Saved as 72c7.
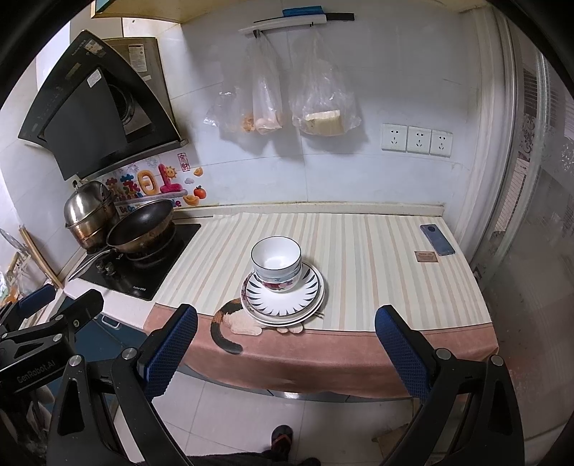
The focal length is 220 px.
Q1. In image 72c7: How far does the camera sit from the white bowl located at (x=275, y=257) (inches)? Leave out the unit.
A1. 21.9

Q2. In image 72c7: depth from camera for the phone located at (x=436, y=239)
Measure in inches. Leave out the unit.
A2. 25.0

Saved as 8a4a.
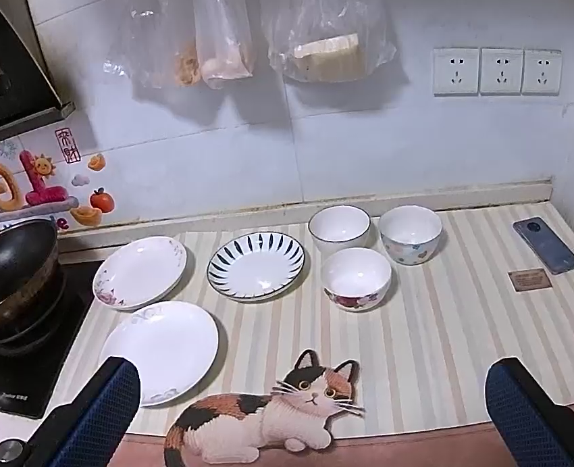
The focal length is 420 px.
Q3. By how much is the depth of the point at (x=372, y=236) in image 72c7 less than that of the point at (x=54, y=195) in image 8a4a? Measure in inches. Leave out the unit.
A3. 7.1

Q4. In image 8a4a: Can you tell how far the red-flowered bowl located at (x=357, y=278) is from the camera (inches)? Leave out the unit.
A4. 27.1

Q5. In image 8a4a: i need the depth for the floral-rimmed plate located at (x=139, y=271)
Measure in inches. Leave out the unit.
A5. 33.2

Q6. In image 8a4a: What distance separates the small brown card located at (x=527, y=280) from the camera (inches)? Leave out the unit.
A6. 25.3

